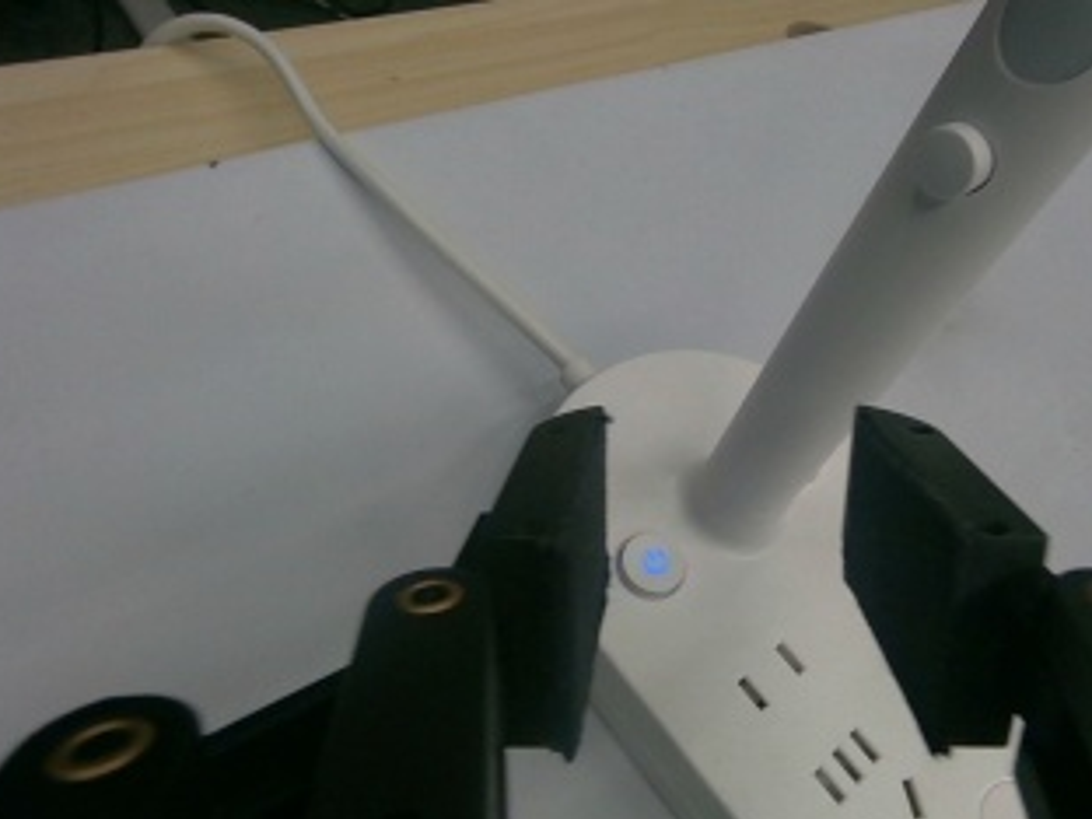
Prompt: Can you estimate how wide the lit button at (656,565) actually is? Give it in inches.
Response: 0.6 inches.

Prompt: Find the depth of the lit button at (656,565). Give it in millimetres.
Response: 174 millimetres.

